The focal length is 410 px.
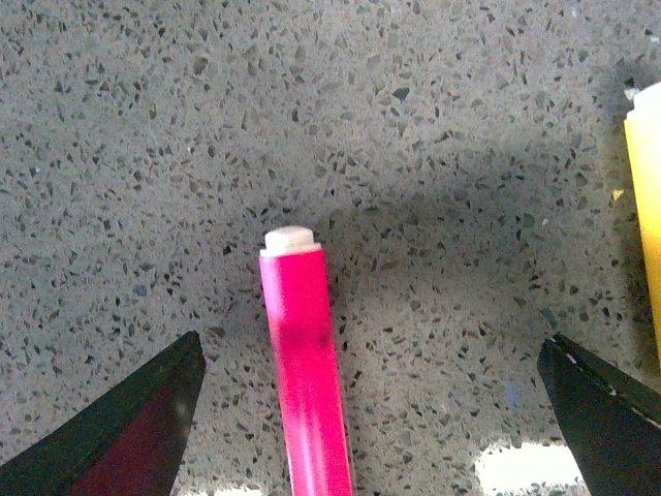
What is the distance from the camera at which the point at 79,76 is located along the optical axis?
0.110 metres

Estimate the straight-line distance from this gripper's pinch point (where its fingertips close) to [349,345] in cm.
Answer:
1.1

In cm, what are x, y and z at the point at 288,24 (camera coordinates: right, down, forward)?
(-1.1, -5.9, 10.5)

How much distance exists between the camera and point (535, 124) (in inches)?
4.07

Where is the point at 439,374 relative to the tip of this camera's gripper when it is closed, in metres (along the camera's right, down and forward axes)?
(0.021, 0.010, 0.009)

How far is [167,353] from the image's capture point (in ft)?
0.307

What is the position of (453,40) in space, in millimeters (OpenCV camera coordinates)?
(31, -54, 103)

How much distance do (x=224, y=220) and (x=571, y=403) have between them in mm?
94

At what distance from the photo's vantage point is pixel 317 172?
10.7 centimetres

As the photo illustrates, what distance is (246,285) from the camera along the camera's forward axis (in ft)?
0.362

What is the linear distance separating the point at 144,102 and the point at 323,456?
0.339ft

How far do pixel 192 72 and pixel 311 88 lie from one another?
0.032 meters

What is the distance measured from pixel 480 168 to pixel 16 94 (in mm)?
126

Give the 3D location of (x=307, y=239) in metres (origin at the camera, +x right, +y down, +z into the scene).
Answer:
(-0.006, -0.003, 0.103)

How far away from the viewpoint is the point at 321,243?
4.28 inches

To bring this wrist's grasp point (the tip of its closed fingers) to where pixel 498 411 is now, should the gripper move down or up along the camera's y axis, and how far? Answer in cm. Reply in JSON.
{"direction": "down", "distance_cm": 1.9}

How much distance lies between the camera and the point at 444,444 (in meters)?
0.110

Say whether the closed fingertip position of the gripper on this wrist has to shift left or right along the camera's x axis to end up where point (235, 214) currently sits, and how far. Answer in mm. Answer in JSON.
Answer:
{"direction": "left", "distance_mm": 33}

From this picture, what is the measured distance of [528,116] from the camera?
0.103 meters

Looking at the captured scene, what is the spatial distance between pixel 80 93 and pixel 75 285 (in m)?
0.052

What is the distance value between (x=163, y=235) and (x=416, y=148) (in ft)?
0.232

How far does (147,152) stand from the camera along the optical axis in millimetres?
110
